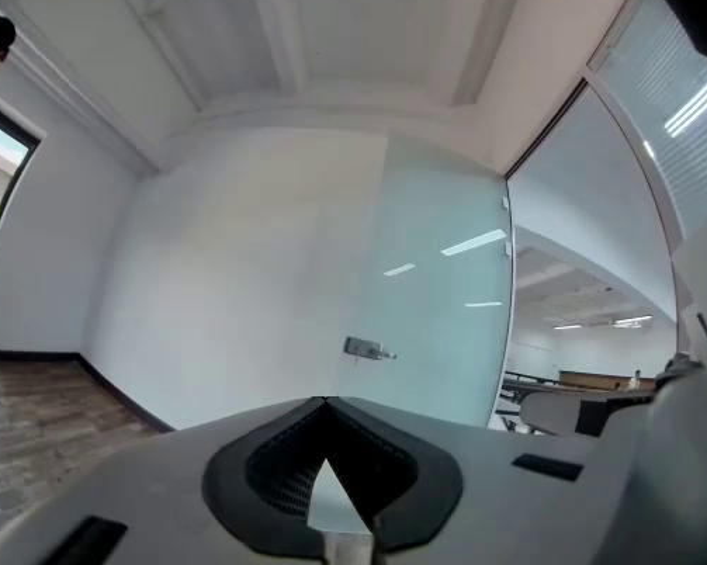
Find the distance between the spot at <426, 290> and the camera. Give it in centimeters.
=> 107.5 cm
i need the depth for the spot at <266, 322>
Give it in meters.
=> 1.120 m
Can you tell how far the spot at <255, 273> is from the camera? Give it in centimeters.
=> 118.1 cm
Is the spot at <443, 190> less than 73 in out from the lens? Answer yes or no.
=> yes
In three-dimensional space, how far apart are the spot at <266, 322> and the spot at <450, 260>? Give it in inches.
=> 42.2 in
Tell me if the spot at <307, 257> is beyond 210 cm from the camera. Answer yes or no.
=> no
